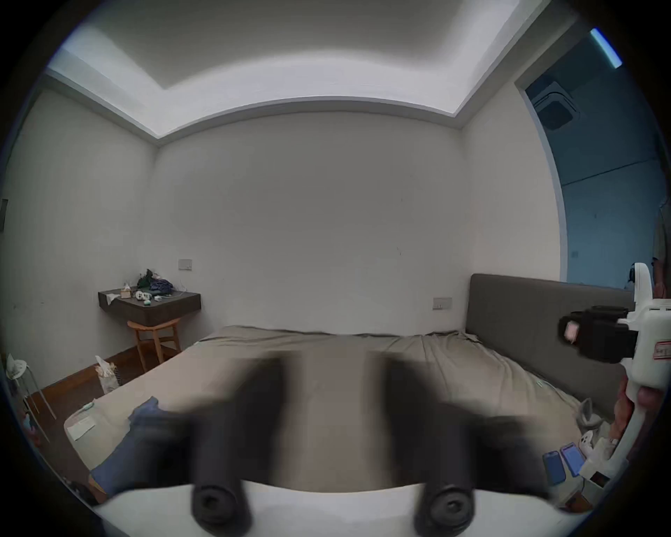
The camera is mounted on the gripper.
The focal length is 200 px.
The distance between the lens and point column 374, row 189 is 5ft.
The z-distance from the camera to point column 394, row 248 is 5ft.
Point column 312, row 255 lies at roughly 5ft from the camera.
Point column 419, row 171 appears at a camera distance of 5ft.
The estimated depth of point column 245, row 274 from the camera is 5ft.
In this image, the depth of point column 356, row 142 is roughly 5ft.
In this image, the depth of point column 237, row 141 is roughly 5ft.
